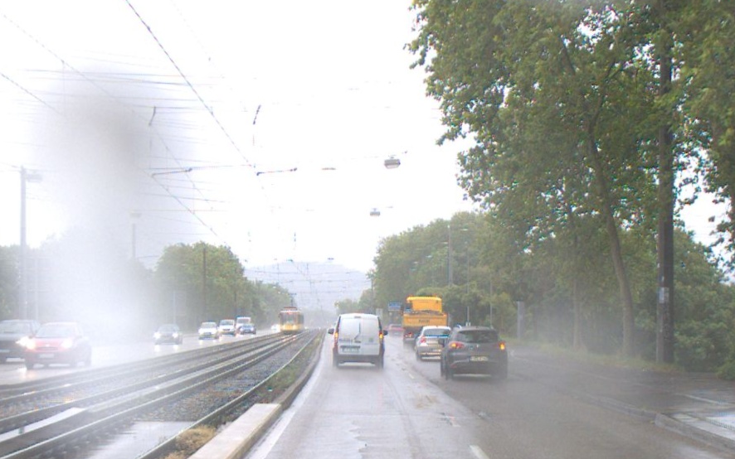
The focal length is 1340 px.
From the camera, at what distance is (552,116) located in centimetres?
4145

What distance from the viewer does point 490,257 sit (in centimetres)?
5653

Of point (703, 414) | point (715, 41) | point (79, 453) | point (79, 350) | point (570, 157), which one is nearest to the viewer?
point (79, 453)

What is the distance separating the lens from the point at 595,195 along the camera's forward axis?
5263 centimetres

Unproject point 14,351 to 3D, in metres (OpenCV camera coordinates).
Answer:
(-13.60, 4.51, 51.92)

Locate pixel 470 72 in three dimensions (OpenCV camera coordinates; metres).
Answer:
(2.55, -3.68, 33.19)

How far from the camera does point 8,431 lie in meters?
20.4

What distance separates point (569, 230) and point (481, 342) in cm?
1800

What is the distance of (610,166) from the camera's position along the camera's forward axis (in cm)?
4369

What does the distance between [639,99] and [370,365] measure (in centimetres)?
1360

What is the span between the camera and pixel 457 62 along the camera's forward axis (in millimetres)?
31675

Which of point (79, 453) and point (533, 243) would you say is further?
point (533, 243)

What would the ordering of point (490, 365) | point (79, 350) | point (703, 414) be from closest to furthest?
point (703, 414) → point (490, 365) → point (79, 350)

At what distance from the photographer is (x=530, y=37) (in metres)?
26.3

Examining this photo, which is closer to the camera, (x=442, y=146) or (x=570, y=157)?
(x=442, y=146)

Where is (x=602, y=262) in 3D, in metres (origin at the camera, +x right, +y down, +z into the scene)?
(9.18, 1.20, 51.95)

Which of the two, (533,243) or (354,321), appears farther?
(533,243)

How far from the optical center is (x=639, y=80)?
151 ft

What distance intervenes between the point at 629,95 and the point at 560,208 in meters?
6.94

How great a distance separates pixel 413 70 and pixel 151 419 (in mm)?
12539

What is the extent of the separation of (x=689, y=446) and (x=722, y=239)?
20.1 m

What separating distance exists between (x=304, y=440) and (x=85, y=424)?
19.7 ft

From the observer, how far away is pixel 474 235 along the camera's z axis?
5690 cm
